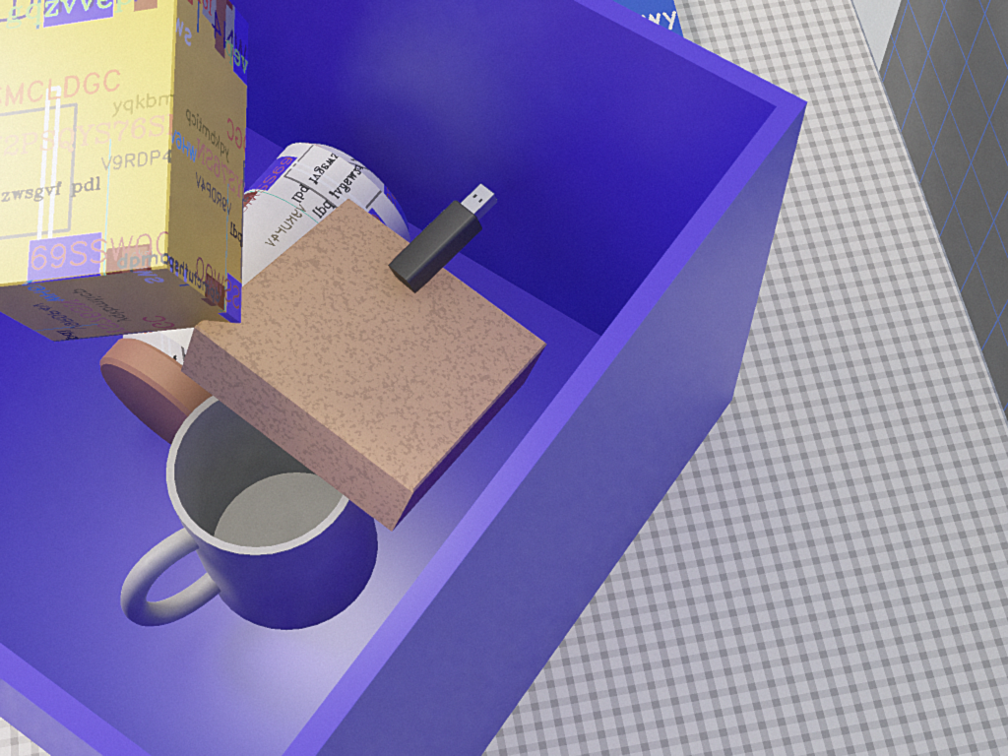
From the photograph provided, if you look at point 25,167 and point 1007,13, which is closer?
point 25,167

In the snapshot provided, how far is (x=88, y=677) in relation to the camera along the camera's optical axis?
2.174ft

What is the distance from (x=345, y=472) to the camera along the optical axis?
58.8cm

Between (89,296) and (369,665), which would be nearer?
(369,665)

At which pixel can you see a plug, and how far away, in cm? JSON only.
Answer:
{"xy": [442, 239], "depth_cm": 62.2}

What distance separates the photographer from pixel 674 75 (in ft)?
1.80

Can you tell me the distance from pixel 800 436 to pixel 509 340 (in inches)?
6.29

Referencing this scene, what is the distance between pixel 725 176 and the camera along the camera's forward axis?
51.5 cm

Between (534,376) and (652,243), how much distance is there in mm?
109

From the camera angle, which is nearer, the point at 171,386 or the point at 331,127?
the point at 171,386

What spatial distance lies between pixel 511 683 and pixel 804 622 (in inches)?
5.37

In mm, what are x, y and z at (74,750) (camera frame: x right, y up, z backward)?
(-136, -118, -501)

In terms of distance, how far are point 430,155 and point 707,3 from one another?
21.6cm

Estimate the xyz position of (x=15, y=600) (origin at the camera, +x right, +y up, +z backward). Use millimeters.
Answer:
(-210, -96, -679)

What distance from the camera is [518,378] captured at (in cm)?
63.1

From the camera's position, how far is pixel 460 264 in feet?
2.48

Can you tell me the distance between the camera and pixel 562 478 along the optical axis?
0.51 metres

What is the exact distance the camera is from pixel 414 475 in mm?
578
